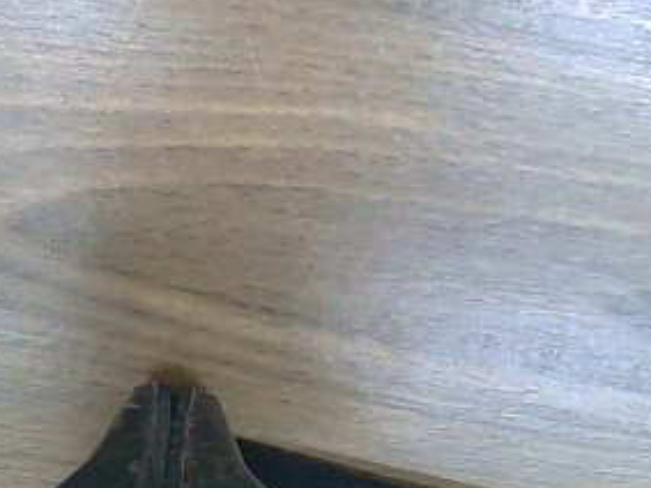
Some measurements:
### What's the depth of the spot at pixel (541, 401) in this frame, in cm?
15.3 cm

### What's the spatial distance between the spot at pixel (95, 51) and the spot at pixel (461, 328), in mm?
71 mm

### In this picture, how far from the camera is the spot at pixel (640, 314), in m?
0.150 m

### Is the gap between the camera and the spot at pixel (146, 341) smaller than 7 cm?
no

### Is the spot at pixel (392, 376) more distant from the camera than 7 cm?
yes

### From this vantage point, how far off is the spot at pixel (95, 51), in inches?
5.1 in

